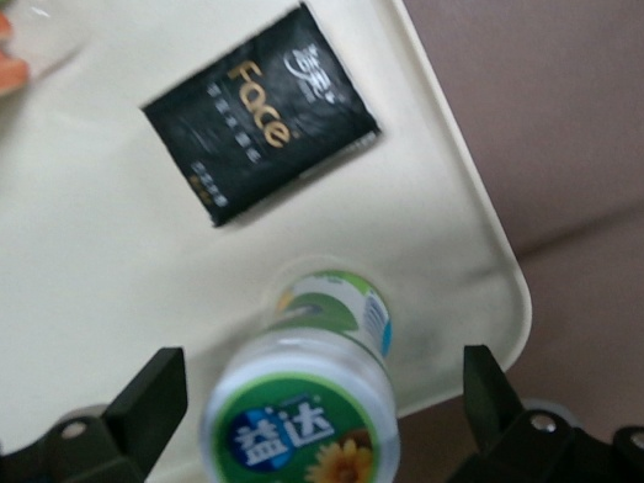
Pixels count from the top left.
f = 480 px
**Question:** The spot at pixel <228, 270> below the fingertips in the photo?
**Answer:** No.

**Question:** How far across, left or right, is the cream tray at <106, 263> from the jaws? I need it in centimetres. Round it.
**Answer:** Probably 10 cm to the left.

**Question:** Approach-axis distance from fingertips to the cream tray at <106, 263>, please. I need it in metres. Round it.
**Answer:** Around 0.06 m to go.

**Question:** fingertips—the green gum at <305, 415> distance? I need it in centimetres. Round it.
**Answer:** 3 cm from the fingertips.

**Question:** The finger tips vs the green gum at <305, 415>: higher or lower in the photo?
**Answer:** In the photo, the finger tips appear higher than the green gum at <305, 415>.

